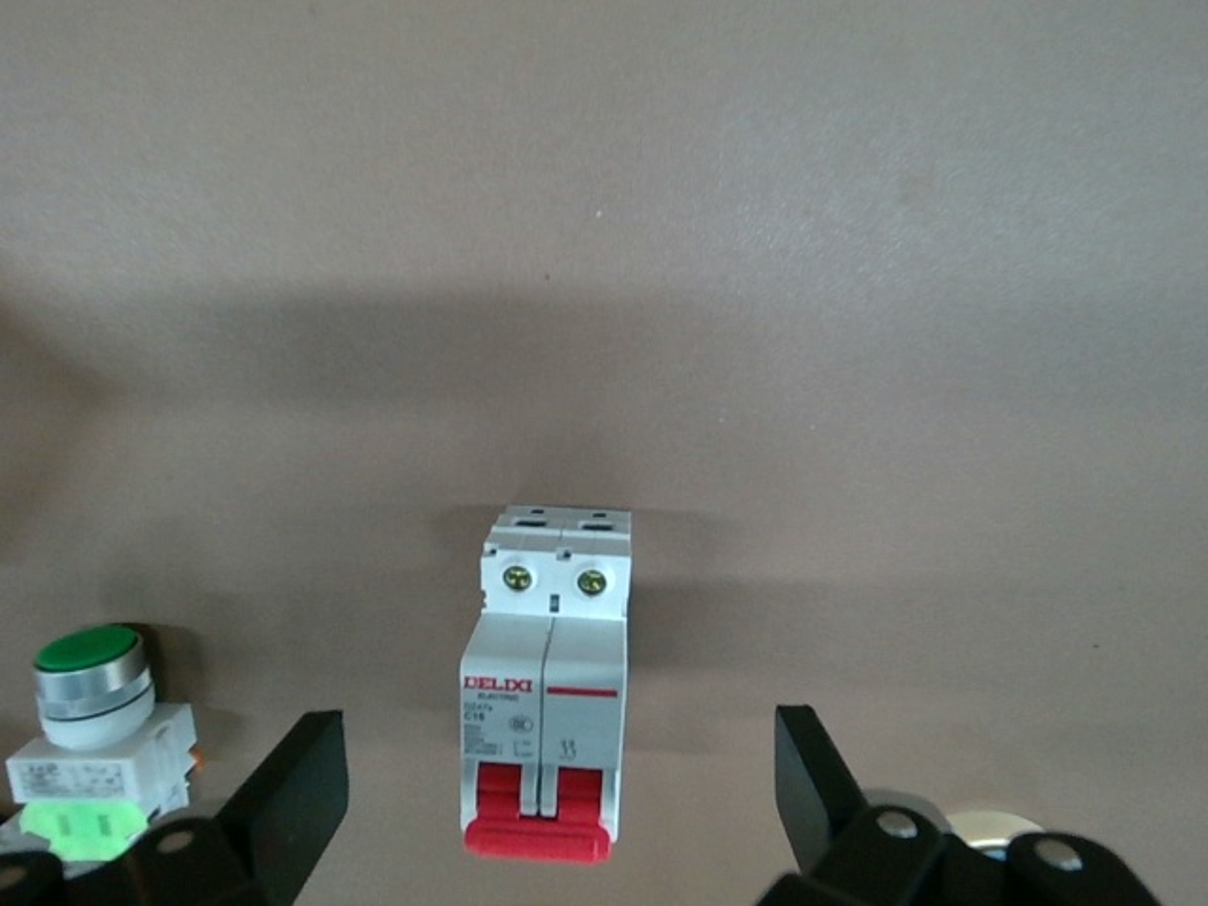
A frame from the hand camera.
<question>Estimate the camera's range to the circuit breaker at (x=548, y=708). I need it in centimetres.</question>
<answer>Estimated at 16.0 cm.</answer>
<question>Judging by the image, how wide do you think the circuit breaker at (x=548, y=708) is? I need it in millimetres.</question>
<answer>Something like 37 mm.</answer>
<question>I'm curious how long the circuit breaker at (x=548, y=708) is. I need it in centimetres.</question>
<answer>Roughly 8.9 cm at its longest.</answer>
